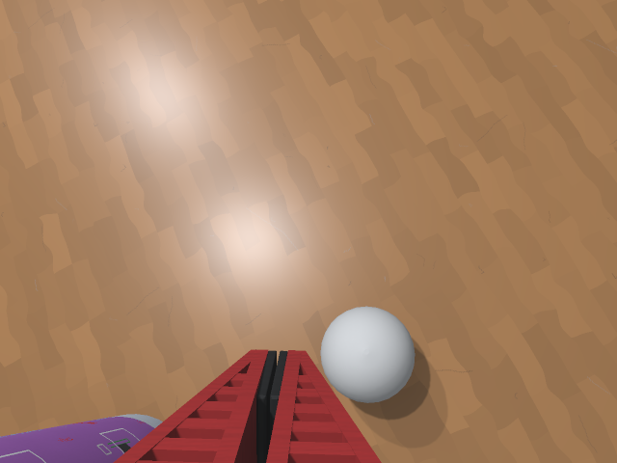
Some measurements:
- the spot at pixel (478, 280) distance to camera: 24 centimetres
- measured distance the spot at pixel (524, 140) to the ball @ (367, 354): 14 centimetres
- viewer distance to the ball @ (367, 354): 19 centimetres
